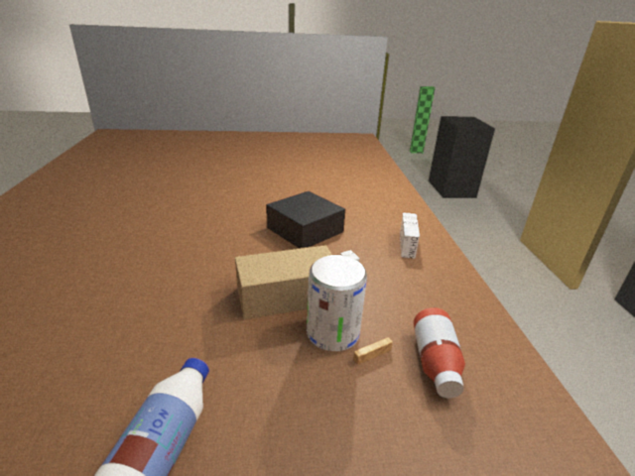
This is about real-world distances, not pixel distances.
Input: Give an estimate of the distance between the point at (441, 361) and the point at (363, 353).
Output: 9.5 cm
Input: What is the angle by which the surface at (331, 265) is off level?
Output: 0 degrees
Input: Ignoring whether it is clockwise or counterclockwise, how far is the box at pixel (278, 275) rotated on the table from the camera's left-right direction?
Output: 17 degrees
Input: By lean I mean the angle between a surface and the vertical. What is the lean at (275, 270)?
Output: 90 degrees
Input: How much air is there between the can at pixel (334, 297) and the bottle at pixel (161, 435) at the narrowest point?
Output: 13.9 cm
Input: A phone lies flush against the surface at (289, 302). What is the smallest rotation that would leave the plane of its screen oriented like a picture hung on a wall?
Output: 0 degrees
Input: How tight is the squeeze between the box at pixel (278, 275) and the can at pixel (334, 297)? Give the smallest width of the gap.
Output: 2.2 cm
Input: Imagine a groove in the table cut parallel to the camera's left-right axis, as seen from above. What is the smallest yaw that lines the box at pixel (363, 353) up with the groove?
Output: 29 degrees
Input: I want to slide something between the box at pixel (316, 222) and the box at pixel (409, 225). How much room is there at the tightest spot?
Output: 11.4 cm
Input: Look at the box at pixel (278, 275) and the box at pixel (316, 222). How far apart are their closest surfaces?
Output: 8.5 cm
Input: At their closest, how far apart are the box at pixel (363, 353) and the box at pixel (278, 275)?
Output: 10.5 cm
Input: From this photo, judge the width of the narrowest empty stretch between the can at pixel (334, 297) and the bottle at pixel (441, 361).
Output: 7.3 cm
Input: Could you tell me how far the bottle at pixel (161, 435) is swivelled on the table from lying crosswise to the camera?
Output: 79 degrees
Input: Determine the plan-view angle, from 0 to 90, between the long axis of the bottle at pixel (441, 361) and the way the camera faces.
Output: 2 degrees
